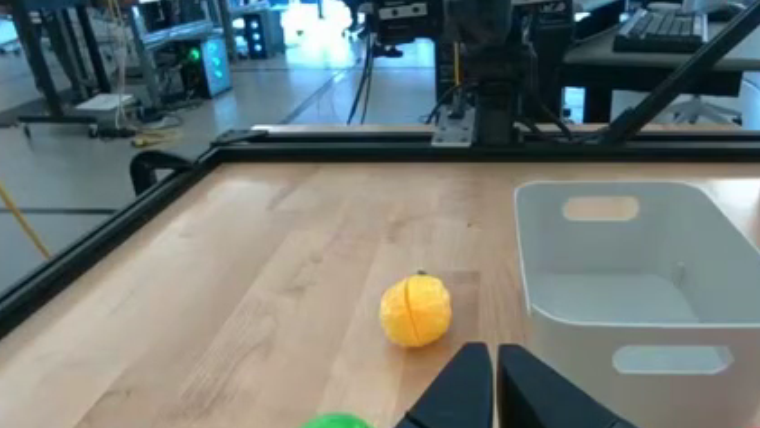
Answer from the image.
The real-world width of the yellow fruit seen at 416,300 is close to 5 cm.
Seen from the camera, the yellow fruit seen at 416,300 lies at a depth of 38 cm.
